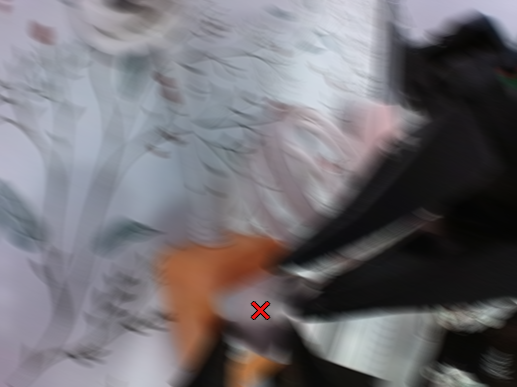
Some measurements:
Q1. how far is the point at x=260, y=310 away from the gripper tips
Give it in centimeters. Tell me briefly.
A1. Around 1.2 centimeters to the point at x=260, y=310.

